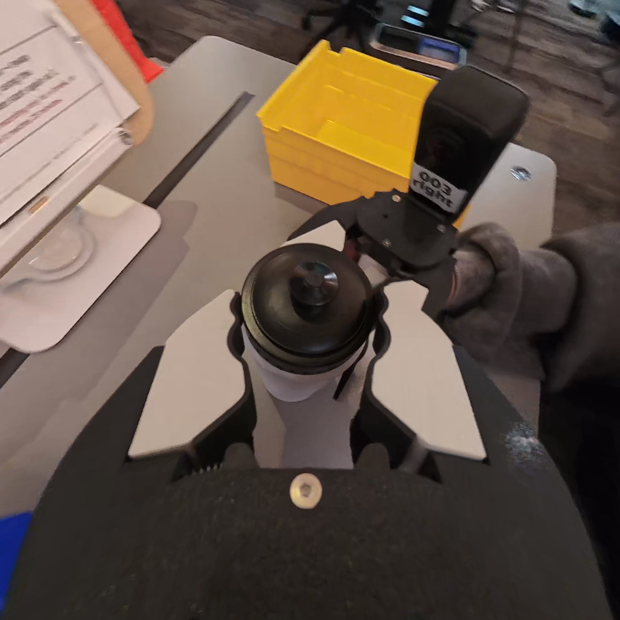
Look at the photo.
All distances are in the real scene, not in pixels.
Query: Between point (386, 4) and point (348, 8), how far is it? Round it.
Result: 0.76 metres
Query: camera to point (386, 4) distance pls
Round it.
Result: 2.01 metres
Query: At what distance from the camera does point (490, 419) appear? Round it.
Result: 0.07 metres
Query: How far does the camera sit from point (151, 280)? Round it.
Result: 0.34 metres
Query: What is the distance between the camera and point (570, 440)? Round it.
Result: 0.31 metres
